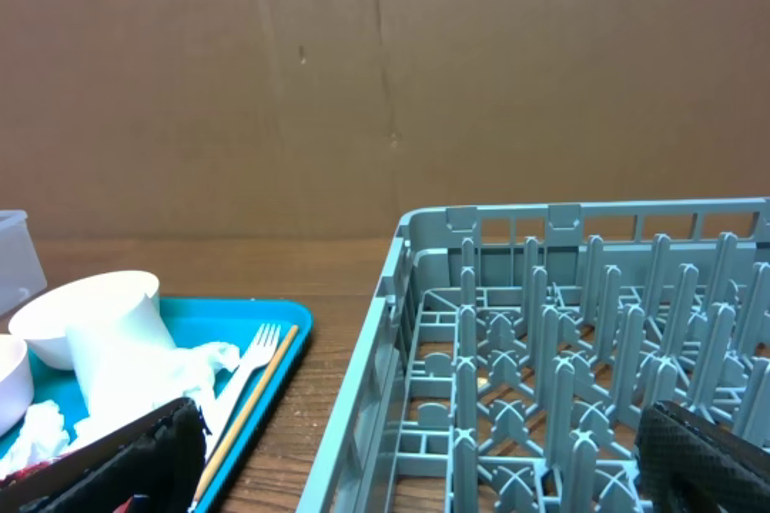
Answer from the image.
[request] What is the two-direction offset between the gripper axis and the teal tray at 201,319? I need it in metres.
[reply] Aligning the claw with the teal tray at 201,319 in gripper coordinates takes 0.228 m to the left and 0.187 m down.
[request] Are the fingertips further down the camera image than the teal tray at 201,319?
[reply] Yes.
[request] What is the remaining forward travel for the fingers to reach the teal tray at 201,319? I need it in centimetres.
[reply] Moving straight along its axis, the tool tip reaches the level of the teal tray at 201,319 after 33.1 cm.
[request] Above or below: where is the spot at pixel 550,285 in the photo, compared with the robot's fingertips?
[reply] The spot at pixel 550,285 appears above the robot's fingertips in the photo.
